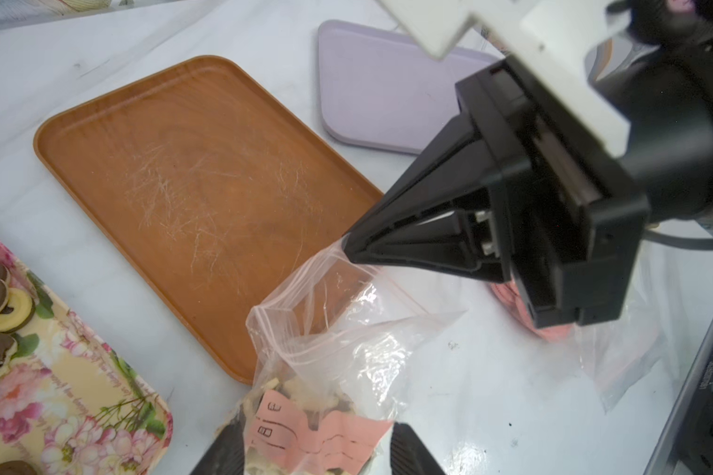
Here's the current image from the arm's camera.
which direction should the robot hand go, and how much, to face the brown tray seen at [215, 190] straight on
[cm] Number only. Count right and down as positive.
-9.8, -1.1
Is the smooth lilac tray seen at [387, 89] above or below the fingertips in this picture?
Above
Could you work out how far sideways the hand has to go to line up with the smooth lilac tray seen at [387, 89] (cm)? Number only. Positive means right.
+9.2
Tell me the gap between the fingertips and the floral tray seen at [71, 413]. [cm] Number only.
20.2
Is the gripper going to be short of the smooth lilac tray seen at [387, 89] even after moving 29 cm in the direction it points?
Yes
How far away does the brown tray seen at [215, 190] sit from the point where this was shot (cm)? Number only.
30.1
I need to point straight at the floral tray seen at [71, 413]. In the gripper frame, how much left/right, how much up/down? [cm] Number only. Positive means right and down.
-16.2, +8.7
